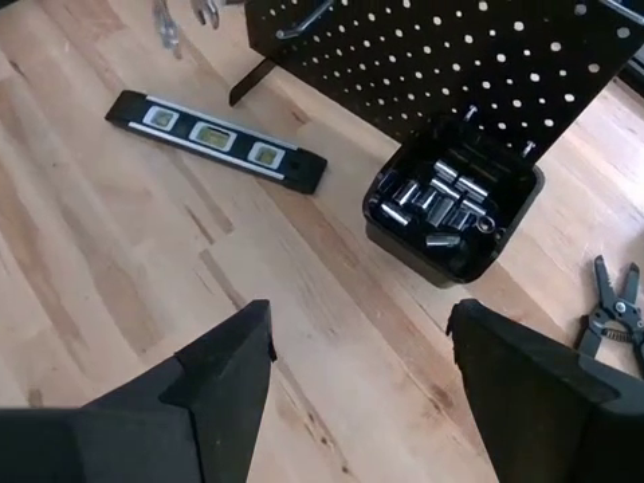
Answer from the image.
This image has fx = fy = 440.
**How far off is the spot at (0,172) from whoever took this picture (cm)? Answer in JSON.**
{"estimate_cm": 42.6}

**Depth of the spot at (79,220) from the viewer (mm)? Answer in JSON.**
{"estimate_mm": 411}

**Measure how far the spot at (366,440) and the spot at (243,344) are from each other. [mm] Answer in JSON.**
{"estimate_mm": 310}

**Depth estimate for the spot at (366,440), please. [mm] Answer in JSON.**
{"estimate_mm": 350}

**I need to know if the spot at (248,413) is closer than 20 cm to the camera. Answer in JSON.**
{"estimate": true}

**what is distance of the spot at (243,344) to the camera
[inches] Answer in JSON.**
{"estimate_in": 3.1}

